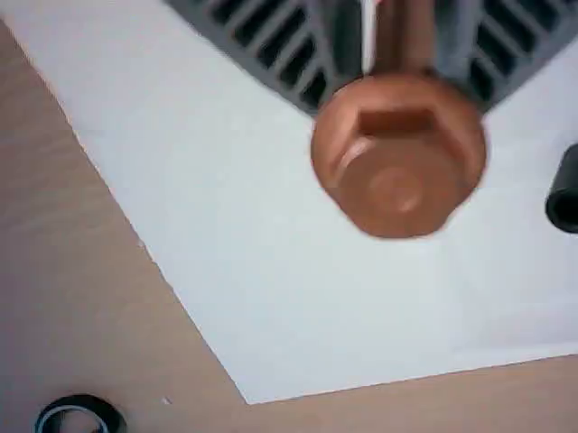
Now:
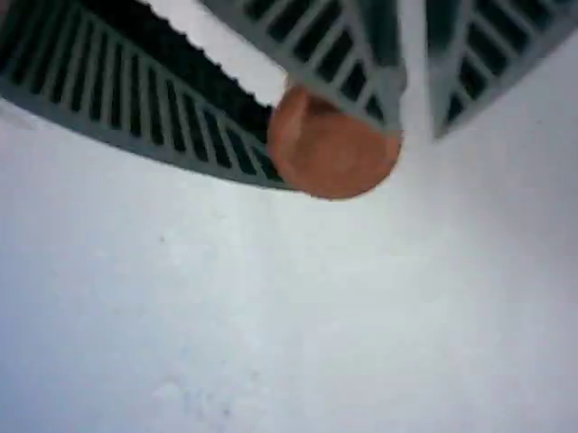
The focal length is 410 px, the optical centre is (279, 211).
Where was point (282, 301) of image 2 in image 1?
out of view
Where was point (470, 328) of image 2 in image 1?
out of view
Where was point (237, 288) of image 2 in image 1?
out of view
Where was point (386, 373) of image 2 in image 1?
out of view
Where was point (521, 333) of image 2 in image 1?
out of view
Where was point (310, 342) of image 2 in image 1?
out of view
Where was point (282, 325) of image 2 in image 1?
out of view
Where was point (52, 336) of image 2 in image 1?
out of view
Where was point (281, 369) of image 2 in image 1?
out of view
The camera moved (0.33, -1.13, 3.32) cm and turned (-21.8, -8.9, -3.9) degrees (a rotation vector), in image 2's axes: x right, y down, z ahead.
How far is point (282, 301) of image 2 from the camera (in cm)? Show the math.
In image 1: out of view, so can't triangulate
Depth ≈ 24.7 cm
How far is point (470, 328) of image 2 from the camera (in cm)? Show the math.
In image 1: out of view, so can't triangulate
Depth ≈ 27.4 cm
